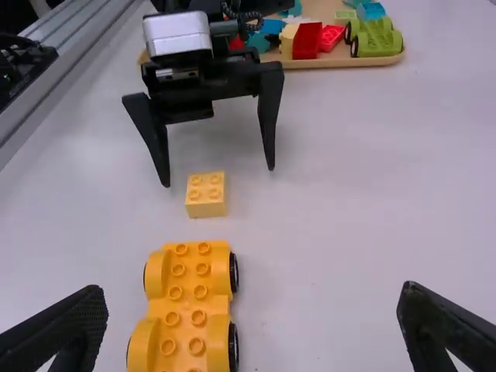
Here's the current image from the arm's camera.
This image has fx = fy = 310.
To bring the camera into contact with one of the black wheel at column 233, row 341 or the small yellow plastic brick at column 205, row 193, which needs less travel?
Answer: the black wheel
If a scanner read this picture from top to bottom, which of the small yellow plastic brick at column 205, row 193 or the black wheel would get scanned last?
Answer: the black wheel
